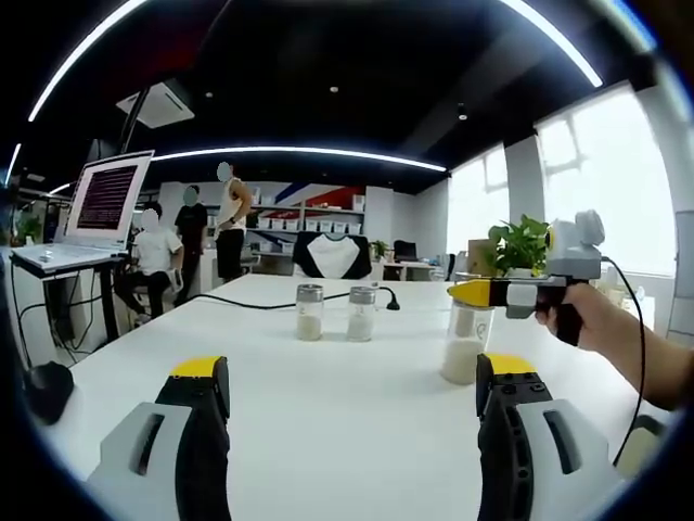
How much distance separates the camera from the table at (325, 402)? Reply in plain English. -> The depth at the table at (325, 402) is 0.195 meters.
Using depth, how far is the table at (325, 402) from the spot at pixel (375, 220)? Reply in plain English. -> The actual distance between the table at (325, 402) and the spot at pixel (375, 220) is close to 5.012 meters.
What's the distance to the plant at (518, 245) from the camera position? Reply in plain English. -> The plant at (518, 245) appears at a camera distance of 0.758 meters.
